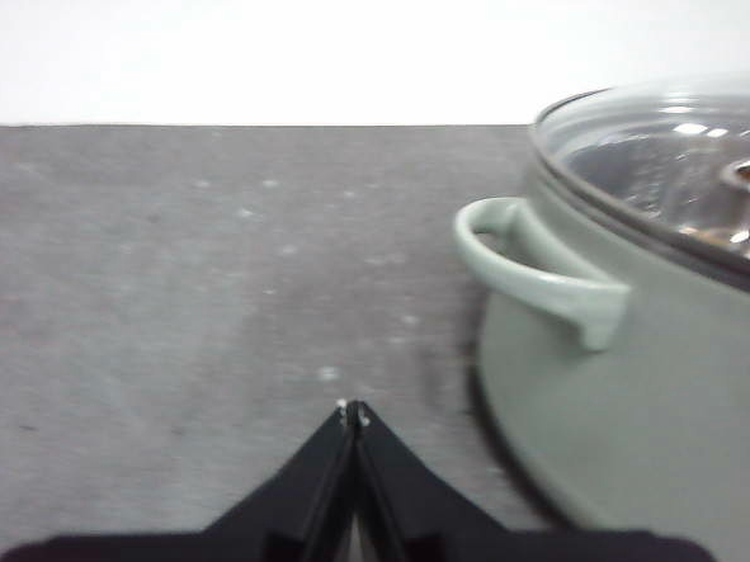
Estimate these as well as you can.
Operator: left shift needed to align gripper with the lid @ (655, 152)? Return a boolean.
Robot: False
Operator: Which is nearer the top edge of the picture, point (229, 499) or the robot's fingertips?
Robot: The robot's fingertips
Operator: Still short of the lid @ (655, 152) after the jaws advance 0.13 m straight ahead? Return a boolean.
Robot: True
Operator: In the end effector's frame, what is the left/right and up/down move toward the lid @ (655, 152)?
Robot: Right: 0.161 m and up: 0.040 m
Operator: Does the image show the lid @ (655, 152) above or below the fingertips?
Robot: Above
